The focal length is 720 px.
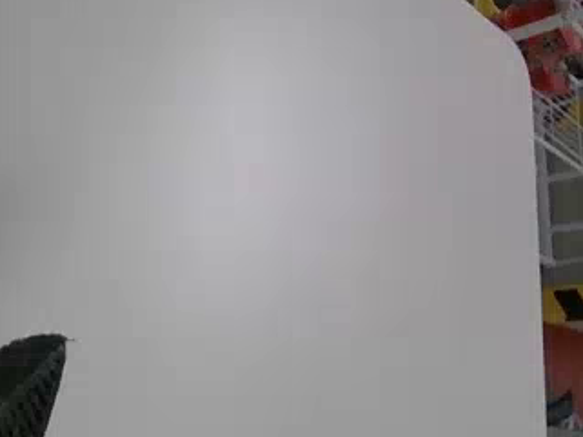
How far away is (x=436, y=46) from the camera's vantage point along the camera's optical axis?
49.0 cm

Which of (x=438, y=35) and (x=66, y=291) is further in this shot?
(x=438, y=35)

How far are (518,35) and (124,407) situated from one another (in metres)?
1.07

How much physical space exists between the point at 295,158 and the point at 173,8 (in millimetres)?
98

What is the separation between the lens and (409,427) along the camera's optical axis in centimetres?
40.6

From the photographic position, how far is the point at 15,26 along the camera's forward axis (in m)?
0.28

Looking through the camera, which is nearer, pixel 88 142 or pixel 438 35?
pixel 88 142

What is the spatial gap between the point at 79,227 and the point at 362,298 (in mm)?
169

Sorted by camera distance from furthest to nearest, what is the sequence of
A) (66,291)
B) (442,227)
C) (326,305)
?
(442,227)
(326,305)
(66,291)

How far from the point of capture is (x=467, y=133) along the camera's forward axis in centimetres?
50.1

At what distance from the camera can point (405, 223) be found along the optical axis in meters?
0.43

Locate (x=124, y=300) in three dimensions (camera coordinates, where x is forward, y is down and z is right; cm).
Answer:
(29.6, 3.2, -6.6)

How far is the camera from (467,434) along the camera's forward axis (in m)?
0.44

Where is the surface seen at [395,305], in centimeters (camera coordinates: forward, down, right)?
(41.4, 5.0, 6.0)

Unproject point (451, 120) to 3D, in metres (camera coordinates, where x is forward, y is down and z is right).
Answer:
(0.488, -0.069, 0.112)

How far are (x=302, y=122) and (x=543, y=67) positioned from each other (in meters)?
1.15

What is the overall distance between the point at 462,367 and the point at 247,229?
0.19 metres

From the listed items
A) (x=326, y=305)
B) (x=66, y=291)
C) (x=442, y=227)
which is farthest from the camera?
(x=442, y=227)

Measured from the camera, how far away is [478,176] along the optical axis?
0.50 meters

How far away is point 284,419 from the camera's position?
34.4 centimetres

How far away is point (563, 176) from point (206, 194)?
1.64 metres

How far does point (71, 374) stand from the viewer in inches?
10.92

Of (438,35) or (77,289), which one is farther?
(438,35)
